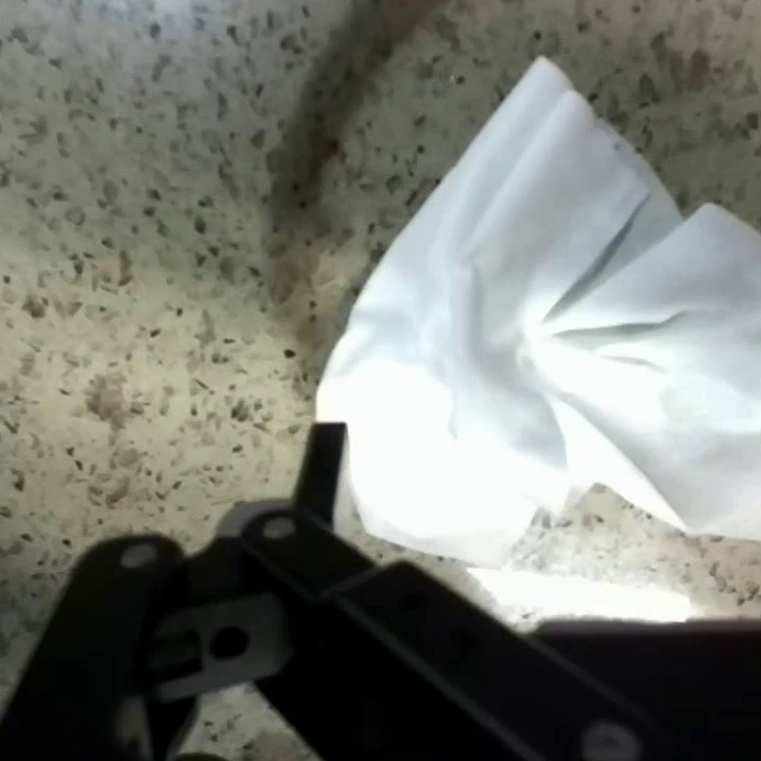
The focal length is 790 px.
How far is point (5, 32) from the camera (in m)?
0.194
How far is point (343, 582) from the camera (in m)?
0.098
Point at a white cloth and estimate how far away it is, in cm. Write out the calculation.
Position in the image: (566, 359)
Edge pixels: (457, 557), (726, 212)
Span in pixels = sqrt((726 - 457)^2 + (557 - 212)^2) = 437 px
Actual span ≈ 10.9 cm
Distance = focal length * actual span / span in pixels = 790 * 10.9 / 437 = 19.7 cm
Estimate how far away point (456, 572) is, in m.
0.215
